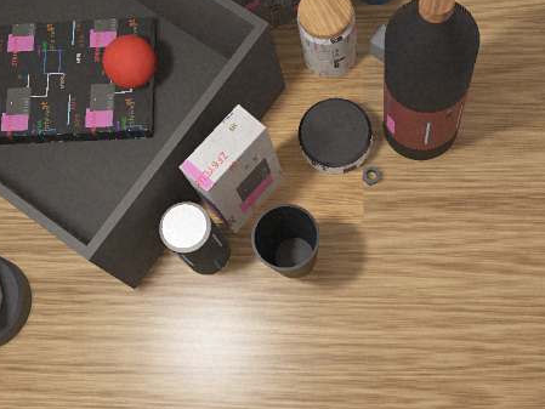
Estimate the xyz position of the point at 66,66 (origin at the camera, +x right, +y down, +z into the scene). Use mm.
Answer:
(-249, -167, 1074)

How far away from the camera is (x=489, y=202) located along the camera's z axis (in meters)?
1.004

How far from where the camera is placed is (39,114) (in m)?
1.061

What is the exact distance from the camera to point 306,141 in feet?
3.317

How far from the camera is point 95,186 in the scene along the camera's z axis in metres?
1.061

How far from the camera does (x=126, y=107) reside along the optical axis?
1.051 metres

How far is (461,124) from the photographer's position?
1.032 m

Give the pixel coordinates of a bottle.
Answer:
(427, 72)

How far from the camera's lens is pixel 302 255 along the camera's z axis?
1009 millimetres

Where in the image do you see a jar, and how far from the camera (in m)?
(328, 30), 0.952 m

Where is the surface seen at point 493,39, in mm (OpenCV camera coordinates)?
(266, -199, 1055)

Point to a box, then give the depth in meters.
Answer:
(234,168), 0.875 meters

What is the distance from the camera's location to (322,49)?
98.2cm
